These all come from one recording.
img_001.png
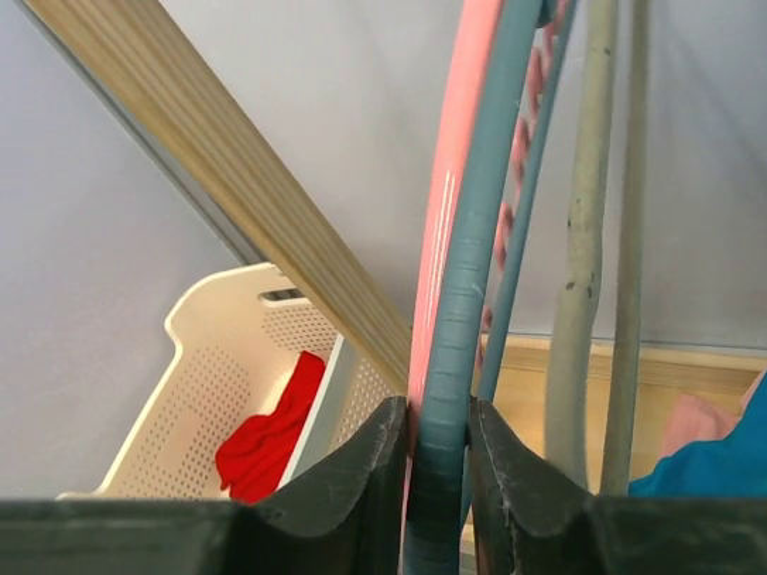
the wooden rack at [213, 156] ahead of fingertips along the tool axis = 0.188 m
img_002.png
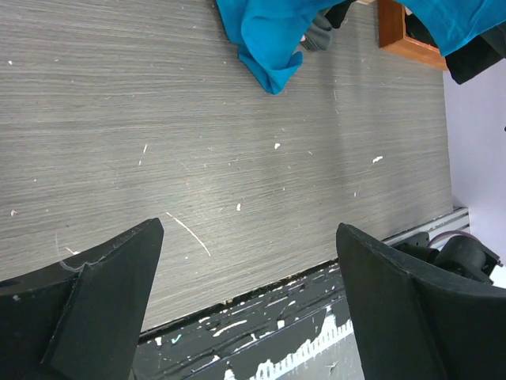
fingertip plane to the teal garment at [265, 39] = 0.310 m
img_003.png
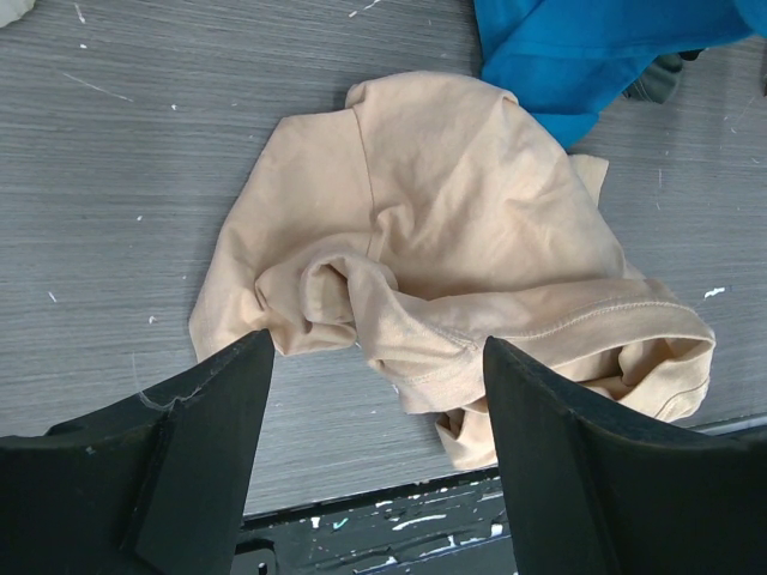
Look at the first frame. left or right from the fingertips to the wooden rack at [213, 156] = left
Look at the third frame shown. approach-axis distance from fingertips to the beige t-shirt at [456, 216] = 0.144 m
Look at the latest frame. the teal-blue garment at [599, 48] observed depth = 0.327 m
